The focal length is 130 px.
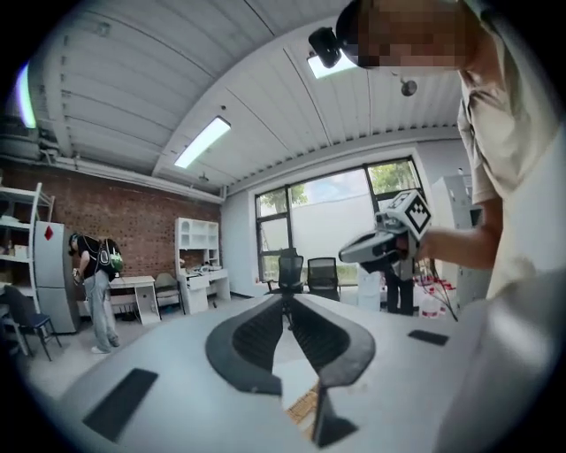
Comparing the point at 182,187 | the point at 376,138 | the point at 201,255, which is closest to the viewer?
the point at 376,138

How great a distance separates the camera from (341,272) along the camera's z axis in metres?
2.340

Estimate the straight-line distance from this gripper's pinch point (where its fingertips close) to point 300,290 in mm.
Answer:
2037

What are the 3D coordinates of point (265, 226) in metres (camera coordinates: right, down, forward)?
(-0.461, -0.039, 3.250)

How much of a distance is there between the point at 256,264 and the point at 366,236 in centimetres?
307.8

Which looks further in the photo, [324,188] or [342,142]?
[324,188]

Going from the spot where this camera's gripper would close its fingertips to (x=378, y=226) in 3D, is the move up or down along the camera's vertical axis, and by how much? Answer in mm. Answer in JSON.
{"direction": "up", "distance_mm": 55}

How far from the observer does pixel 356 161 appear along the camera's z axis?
2.140 m

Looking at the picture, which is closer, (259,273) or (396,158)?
(396,158)

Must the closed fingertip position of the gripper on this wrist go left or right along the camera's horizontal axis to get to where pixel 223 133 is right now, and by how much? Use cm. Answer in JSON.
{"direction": "left", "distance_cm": 73.4}

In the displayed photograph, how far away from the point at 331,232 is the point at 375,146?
1.761m

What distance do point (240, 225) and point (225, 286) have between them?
4.949ft

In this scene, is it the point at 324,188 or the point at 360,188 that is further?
the point at 324,188

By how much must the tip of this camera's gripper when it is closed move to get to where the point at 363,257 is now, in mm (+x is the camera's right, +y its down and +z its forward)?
(131, 0, 104)

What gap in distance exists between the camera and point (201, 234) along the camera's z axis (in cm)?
279.8

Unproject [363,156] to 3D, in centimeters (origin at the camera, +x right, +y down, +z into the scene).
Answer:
(138.8, -125.4, 197.3)

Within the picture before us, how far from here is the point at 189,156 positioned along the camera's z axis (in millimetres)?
1547

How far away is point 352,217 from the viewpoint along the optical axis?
2.341 meters

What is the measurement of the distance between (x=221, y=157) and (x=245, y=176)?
0.854m

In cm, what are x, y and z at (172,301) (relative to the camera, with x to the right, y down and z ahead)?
(-230.2, 152.2, 206.9)

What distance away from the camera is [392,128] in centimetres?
157.6

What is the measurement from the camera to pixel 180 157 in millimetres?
1511

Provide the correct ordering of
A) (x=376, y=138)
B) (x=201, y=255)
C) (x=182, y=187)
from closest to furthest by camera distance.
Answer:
(x=376, y=138) < (x=182, y=187) < (x=201, y=255)

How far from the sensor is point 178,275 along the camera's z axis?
2.205 m

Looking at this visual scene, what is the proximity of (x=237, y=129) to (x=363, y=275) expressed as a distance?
274.5cm

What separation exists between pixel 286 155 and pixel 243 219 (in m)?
1.772

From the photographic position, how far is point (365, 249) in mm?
209
